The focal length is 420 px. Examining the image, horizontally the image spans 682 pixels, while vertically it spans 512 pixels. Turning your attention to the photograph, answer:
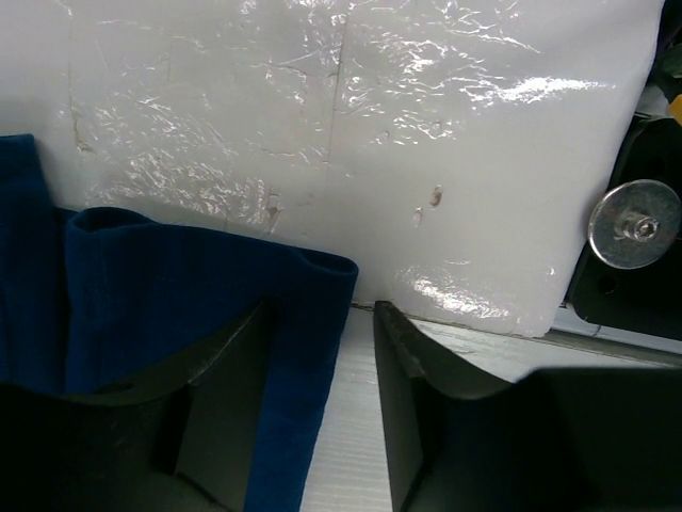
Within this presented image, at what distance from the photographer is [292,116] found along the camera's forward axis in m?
0.13

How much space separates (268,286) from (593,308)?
11.8 centimetres

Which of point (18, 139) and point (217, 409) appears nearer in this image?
point (217, 409)

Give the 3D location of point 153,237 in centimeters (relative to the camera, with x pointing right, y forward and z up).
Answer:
(-5.7, 13.0, 0.8)

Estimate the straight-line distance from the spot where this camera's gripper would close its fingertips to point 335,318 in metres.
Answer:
0.01

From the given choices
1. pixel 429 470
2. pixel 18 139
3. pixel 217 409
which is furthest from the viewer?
pixel 18 139

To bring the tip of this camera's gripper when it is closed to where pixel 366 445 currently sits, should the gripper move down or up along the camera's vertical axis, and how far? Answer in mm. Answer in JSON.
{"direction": "down", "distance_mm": 57}

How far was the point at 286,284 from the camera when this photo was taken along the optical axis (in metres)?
0.14

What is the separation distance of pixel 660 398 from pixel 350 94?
4.63 inches

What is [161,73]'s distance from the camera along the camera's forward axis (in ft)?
0.42

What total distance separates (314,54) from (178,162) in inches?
2.17

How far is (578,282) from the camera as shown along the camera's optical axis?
0.15 m

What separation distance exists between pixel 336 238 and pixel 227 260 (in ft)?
0.12

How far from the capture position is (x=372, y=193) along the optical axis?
138 millimetres

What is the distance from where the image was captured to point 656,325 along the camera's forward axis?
0.15m

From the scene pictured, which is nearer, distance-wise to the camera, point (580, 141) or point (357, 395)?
point (580, 141)

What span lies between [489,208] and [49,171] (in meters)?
0.15

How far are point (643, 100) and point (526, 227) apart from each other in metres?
0.05

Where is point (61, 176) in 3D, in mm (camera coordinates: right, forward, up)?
(-91, 137, 29)

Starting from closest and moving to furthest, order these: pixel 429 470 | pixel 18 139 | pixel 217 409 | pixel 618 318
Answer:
pixel 429 470, pixel 217 409, pixel 18 139, pixel 618 318

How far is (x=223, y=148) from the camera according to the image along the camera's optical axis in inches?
5.28

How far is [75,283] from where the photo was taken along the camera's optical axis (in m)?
0.13

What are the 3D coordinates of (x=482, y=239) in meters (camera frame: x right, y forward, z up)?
(0.050, 0.143, 0.008)

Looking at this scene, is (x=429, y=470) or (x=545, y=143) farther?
(x=545, y=143)

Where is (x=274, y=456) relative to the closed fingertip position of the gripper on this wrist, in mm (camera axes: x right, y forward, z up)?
(-19, 14, -59)

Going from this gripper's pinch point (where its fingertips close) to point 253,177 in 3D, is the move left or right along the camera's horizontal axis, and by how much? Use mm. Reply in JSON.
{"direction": "left", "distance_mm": 22}

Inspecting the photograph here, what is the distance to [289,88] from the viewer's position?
0.423 feet
